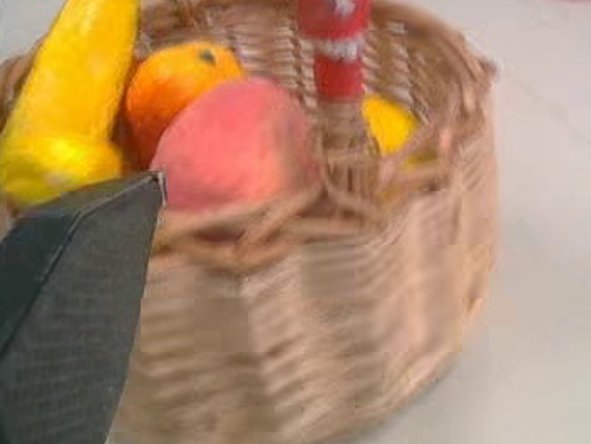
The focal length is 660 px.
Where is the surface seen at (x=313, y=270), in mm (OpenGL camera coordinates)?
(5, -12, -172)

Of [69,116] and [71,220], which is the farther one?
[69,116]

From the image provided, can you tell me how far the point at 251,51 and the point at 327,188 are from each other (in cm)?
18.1

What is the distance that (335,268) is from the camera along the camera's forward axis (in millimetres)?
173

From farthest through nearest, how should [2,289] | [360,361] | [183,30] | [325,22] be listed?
[183,30]
[360,361]
[325,22]
[2,289]

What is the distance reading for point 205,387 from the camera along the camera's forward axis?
0.193m

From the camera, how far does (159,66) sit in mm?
235

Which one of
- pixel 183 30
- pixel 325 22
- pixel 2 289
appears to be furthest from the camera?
pixel 183 30

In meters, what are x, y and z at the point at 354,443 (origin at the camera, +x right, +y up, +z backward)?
(0.021, -0.077, -0.237)

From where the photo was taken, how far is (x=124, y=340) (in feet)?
0.293

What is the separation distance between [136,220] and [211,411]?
0.119 m

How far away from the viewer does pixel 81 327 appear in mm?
74

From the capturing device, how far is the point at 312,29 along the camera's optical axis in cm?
14.7

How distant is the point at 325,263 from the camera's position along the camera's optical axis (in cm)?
17.2

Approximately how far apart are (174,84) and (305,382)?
11.0cm

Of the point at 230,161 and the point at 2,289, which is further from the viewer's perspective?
the point at 230,161

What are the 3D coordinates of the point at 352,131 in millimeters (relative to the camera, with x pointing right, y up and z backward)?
(14, 22, -159)

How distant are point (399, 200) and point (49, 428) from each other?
0.121 meters

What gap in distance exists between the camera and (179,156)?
0.600 ft

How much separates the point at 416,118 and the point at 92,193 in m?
0.233

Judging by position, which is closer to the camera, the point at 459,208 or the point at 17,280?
the point at 17,280

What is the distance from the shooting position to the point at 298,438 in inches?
8.39

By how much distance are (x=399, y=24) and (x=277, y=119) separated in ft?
0.426
